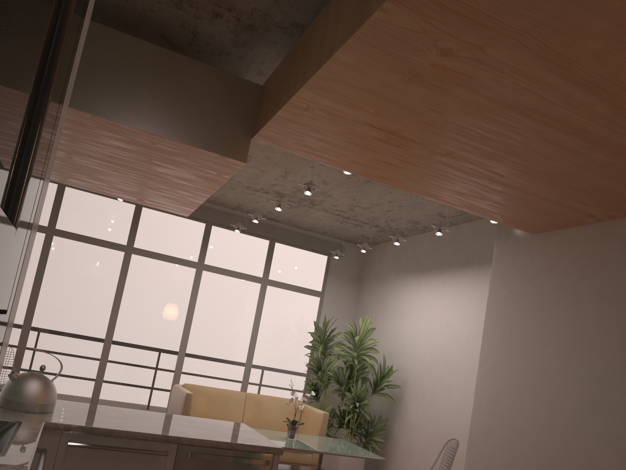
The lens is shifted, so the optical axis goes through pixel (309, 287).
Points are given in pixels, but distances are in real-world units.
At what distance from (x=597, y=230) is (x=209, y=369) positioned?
5544mm

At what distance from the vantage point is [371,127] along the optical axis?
10.4 feet

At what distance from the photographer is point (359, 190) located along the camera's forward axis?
20.4 feet

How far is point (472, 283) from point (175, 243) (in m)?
4.17

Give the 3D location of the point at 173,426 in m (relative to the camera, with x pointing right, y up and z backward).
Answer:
(-0.75, -0.77, -2.99)

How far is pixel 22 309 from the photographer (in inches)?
276

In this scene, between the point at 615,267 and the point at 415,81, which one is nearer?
the point at 415,81

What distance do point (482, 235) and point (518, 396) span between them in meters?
2.51

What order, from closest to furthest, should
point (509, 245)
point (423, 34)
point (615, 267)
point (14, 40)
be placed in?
point (14, 40), point (423, 34), point (615, 267), point (509, 245)

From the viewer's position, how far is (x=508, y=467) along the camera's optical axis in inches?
172

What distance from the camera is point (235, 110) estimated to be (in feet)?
12.0

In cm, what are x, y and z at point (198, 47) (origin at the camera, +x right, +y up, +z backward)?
(-77, 169, -380)

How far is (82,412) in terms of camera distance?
115 inches

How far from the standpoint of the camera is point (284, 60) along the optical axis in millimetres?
3325

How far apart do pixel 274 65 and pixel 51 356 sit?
5.17 m

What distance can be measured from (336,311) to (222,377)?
2.13 m

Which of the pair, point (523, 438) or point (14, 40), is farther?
point (523, 438)

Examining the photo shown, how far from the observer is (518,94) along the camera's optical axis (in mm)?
2555

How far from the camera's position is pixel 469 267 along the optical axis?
6482 mm

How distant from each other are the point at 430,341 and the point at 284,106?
4.45 meters

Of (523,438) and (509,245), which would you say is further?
(509,245)

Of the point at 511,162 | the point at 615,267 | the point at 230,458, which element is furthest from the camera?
the point at 615,267

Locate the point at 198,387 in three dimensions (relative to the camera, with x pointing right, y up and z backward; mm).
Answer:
(-1365, -1226, -6649)
